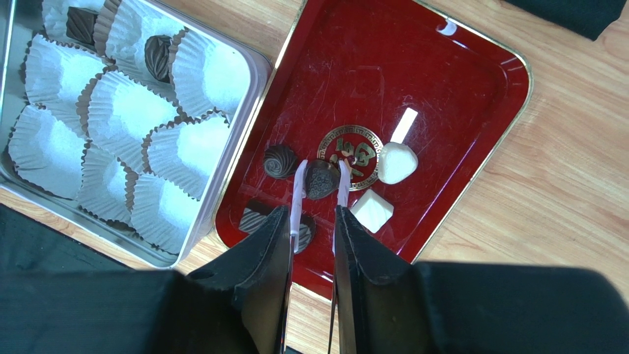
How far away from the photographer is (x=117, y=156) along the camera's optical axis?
252 mm

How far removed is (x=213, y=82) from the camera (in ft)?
0.81

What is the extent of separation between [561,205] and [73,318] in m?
0.31

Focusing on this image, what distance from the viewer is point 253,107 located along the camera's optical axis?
226mm

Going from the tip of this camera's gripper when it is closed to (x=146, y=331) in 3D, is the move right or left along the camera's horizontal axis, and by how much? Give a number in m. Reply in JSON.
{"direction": "left", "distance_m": 0.016}

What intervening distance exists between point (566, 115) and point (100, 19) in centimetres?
34.8

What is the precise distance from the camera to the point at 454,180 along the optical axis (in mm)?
247

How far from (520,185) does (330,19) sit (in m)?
0.19

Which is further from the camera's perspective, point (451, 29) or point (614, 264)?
point (614, 264)

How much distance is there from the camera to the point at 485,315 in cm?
3.0

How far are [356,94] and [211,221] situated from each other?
0.537 ft

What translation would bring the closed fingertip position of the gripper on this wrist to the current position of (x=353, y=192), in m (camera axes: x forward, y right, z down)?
(0.117, 0.036, -0.003)

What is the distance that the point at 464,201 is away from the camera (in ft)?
0.85

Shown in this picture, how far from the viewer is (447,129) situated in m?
0.24

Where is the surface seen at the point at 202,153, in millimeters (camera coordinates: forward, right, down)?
(267, -91, -19)

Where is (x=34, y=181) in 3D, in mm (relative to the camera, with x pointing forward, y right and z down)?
(269, -237, 5)

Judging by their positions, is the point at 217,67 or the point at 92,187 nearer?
the point at 217,67

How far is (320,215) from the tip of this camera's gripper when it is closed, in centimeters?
12.9

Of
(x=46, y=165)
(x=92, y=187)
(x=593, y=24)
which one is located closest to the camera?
(x=593, y=24)

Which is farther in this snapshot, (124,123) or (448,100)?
(124,123)

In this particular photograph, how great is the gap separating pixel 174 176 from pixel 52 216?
17.5 cm

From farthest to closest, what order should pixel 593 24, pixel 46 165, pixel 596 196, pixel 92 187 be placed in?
1. pixel 46 165
2. pixel 92 187
3. pixel 596 196
4. pixel 593 24

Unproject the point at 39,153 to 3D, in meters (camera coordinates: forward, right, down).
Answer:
(0.287, -0.248, -0.021)

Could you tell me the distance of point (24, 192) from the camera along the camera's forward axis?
0.850ft

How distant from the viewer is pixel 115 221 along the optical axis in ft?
0.90

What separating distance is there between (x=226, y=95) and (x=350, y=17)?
110 mm

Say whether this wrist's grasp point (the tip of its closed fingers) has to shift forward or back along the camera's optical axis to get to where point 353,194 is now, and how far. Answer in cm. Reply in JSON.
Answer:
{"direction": "forward", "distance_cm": 11.7}
